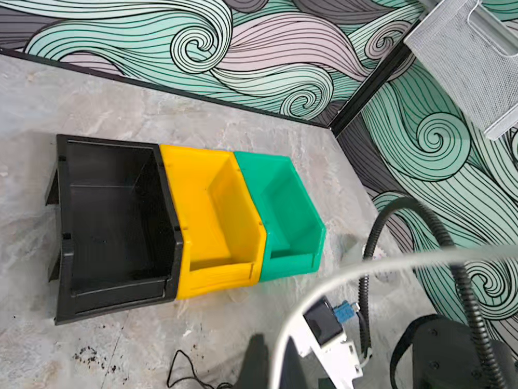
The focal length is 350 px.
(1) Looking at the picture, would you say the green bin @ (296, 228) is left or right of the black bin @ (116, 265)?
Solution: right
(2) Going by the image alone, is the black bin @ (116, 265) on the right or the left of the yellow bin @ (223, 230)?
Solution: left
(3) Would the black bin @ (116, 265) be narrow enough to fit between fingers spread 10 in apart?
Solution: yes
